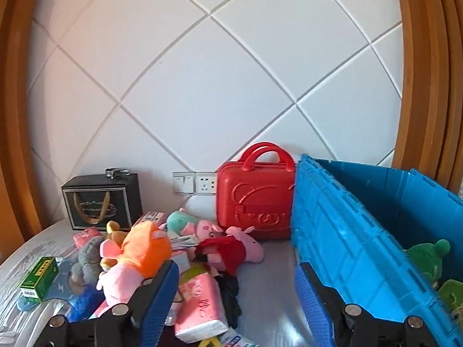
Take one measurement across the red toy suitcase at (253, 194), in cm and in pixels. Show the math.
Actual size ≈ 25.5 cm
Endpoints: (251, 226), (258, 143)
Apparent size = √((258 − 251)² + (226 − 143)²) = 83 px
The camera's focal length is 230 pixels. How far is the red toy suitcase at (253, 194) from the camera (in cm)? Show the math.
Depth = focal length × actual size ÷ apparent size = 230 × 25.5 ÷ 83 = 70.7 cm
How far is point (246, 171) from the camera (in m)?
0.630
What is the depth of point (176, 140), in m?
0.720
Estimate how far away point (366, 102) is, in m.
0.688
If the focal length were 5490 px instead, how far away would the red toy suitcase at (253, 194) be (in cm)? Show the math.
Depth = focal length × actual size ÷ apparent size = 5490 × 25.5 ÷ 83 = 1686.7 cm
